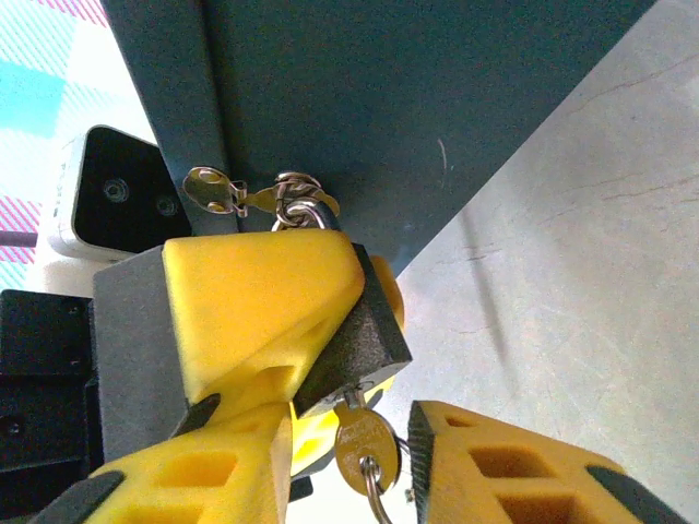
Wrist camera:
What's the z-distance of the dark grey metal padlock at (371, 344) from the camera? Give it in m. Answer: 0.081 m
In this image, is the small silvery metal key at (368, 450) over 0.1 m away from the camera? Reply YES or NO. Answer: NO
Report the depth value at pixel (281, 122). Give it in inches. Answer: 3.5 in
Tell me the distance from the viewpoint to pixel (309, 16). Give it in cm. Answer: 6.8 cm
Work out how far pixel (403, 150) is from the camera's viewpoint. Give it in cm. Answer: 10.2 cm
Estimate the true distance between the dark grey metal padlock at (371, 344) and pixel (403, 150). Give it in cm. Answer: 4.8 cm
